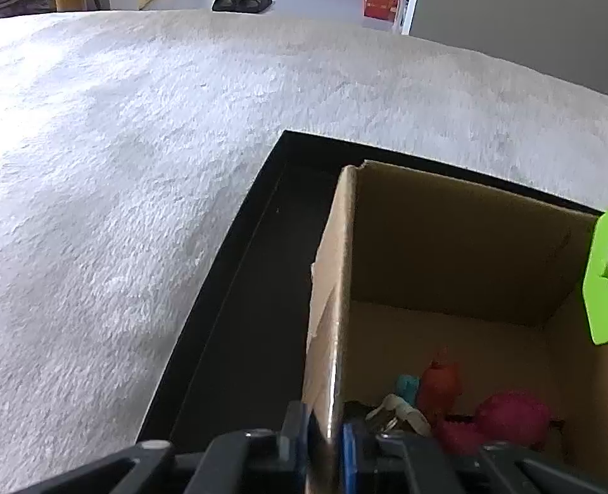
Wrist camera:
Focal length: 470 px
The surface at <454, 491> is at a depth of 6.8 centimeters.
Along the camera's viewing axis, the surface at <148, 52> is 52.8 centimeters out.
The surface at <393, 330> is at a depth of 23.5 centimeters.
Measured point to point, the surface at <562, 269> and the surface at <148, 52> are 51.7 centimeters apart.
